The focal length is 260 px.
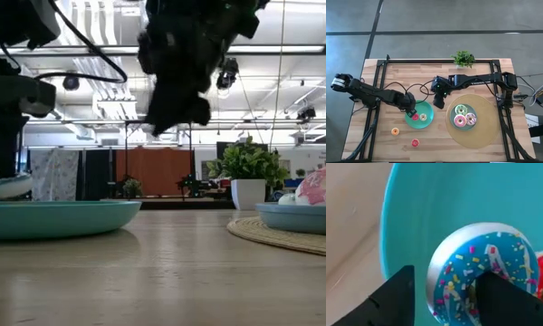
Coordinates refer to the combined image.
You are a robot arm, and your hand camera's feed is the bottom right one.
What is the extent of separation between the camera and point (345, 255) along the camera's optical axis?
0.156 m

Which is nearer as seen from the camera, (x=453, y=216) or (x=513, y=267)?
(x=513, y=267)

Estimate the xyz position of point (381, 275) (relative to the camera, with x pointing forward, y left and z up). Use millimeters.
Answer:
(161, 33, -19)

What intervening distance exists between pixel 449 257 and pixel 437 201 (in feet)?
0.187

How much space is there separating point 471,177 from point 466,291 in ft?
0.258

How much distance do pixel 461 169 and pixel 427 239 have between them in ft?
0.151

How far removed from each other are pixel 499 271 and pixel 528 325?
0.129 ft

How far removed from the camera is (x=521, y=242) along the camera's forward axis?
0.107 m

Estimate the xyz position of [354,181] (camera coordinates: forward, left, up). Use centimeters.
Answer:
(15.2, 4.8, 3.8)

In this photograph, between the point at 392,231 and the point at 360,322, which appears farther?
the point at 392,231

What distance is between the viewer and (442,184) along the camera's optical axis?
5.88 inches

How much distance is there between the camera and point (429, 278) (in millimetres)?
107

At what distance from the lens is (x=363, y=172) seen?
152 mm

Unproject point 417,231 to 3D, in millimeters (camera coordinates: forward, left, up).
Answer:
(147, 10, 8)

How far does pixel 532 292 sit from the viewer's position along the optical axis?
0.113 metres

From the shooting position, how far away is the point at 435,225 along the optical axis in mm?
152

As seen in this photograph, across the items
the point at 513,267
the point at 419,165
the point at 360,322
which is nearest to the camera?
the point at 360,322

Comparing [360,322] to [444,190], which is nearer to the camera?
[360,322]

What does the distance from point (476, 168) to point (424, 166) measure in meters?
0.033

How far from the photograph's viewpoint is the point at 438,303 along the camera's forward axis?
10.5 centimetres

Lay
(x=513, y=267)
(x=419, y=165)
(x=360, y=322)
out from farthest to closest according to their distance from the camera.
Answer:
1. (x=419, y=165)
2. (x=513, y=267)
3. (x=360, y=322)

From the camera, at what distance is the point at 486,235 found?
10.2cm
